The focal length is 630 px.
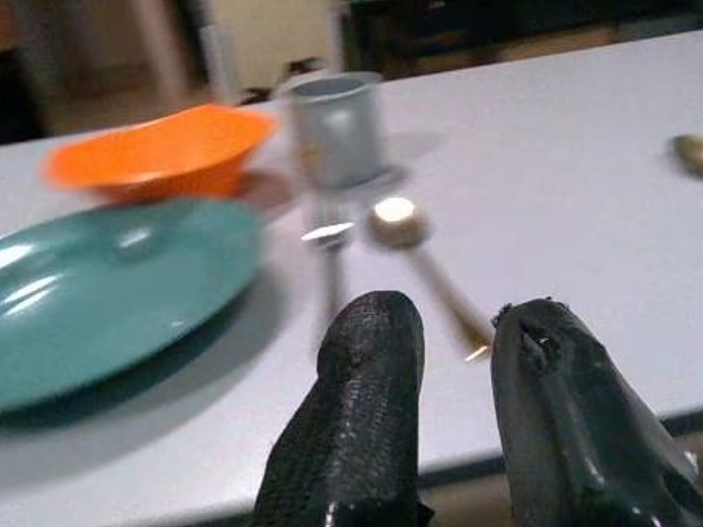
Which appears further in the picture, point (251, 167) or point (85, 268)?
point (251, 167)

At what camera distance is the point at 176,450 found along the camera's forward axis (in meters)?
0.30

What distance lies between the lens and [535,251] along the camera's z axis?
0.40 metres

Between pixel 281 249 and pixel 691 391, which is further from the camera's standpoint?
pixel 281 249

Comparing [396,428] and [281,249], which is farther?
[281,249]

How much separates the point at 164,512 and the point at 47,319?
0.20 m

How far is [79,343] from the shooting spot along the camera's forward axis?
386 millimetres

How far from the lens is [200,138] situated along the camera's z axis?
590 millimetres

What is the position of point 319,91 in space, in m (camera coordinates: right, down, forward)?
(-0.029, -0.156, 0.576)

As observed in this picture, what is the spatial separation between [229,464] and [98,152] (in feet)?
1.33

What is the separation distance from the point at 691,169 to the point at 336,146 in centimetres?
28.6

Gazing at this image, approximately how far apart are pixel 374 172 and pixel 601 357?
19.50 inches

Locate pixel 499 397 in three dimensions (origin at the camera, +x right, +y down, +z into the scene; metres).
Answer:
(0.021, 0.019, 0.086)

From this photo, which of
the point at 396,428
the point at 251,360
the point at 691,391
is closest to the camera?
the point at 396,428

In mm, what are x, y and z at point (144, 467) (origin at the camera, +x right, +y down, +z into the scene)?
(-96, 95, 298)

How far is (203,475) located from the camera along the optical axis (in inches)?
11.25

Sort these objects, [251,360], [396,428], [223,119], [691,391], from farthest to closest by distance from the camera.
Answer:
[223,119] > [251,360] > [691,391] > [396,428]

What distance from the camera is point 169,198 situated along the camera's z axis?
505 millimetres

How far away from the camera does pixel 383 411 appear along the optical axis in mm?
66

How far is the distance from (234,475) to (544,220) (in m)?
0.27

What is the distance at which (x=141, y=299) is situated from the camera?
41.6cm

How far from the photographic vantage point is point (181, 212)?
0.49 meters

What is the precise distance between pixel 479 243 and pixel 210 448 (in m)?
0.22
